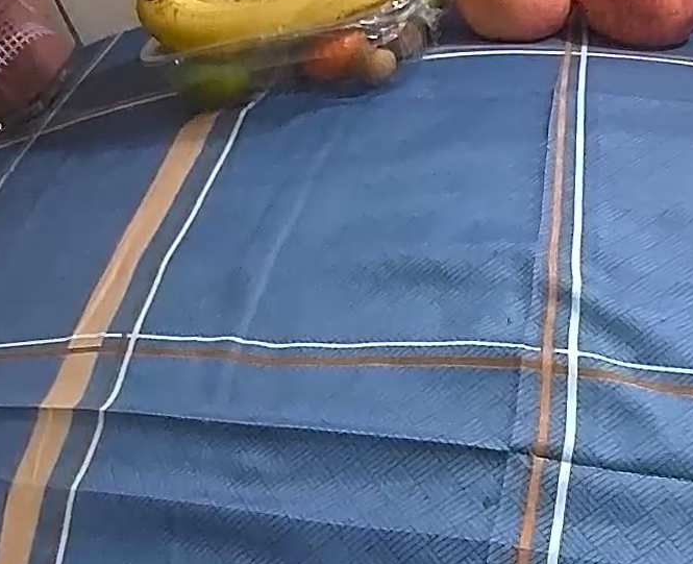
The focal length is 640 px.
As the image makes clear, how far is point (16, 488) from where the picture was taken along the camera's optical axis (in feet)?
0.867

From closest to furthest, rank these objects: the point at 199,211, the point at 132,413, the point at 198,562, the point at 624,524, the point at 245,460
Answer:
the point at 624,524
the point at 198,562
the point at 245,460
the point at 132,413
the point at 199,211

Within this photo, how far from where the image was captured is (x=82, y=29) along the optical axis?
597 mm

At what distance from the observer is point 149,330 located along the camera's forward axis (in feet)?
0.973

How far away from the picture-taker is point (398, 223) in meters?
0.293

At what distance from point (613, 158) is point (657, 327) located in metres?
0.101

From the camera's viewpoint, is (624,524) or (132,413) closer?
(624,524)

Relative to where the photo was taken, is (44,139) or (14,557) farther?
(44,139)

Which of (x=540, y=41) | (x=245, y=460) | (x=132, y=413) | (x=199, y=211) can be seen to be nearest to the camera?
(x=245, y=460)

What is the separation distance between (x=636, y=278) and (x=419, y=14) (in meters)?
0.206

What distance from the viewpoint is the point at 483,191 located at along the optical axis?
0.292m

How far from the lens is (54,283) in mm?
351

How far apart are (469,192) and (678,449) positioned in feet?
0.499

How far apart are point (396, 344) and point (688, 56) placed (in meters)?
0.264

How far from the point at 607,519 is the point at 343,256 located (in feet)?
0.527

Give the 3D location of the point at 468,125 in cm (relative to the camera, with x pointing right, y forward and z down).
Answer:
(6.0, 32.8, -8.5)

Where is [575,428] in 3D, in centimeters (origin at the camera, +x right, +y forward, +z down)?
(7.9, 20.6, 4.9)

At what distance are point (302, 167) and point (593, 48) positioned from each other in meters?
0.187

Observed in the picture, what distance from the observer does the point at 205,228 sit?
333 millimetres

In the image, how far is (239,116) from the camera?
1.302ft

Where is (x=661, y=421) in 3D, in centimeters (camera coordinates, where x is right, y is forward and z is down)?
(10.9, 19.9, 4.4)

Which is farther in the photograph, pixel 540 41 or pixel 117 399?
pixel 540 41

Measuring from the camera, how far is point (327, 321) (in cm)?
26.7
